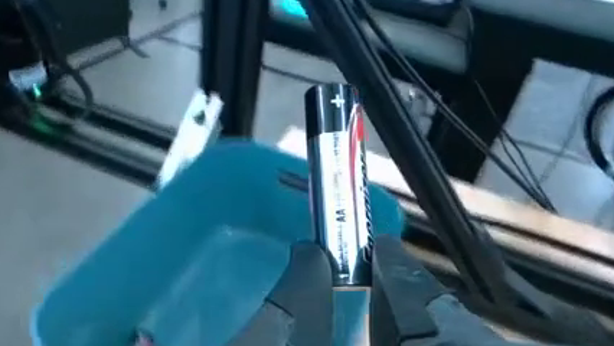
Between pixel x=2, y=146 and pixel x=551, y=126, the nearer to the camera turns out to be pixel x=551, y=126.
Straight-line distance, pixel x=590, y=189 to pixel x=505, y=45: 86.6 centimetres.
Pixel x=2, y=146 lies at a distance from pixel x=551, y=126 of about 188.2 centimetres.
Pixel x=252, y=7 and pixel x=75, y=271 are 18.6 centimetres apart.
